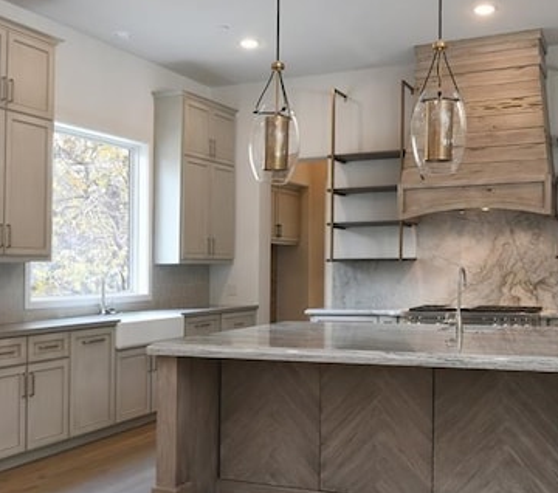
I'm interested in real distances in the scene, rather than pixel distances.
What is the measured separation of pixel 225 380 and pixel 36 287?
2180mm

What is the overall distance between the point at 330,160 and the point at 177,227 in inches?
58.4

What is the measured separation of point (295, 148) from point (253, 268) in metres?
3.55

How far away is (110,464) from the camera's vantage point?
4.39 m

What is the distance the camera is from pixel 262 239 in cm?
700

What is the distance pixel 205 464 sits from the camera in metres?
3.52

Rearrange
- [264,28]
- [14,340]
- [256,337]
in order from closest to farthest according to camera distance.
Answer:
[256,337] < [14,340] < [264,28]

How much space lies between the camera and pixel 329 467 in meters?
3.37

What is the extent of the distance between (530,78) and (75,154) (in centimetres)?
355

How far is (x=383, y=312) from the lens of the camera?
19.2 ft

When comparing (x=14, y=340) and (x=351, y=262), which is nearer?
(x=14, y=340)

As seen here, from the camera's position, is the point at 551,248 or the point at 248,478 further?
the point at 551,248

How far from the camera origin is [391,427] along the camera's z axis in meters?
3.24

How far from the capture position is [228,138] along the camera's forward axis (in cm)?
688

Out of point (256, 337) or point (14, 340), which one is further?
point (14, 340)

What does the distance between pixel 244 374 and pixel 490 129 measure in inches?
118

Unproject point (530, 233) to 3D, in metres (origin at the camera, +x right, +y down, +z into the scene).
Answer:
(2.11, -0.11, 5.76)

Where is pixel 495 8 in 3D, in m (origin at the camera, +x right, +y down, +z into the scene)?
(1.53, -1.69, 4.90)

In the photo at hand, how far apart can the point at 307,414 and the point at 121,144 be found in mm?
3442

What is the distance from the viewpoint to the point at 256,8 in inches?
199

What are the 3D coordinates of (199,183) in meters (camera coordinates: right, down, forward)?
(-0.70, -0.56, 6.42)

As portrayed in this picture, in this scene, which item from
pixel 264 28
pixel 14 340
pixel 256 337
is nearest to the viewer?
pixel 256 337

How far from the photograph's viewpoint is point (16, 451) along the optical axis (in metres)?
4.35
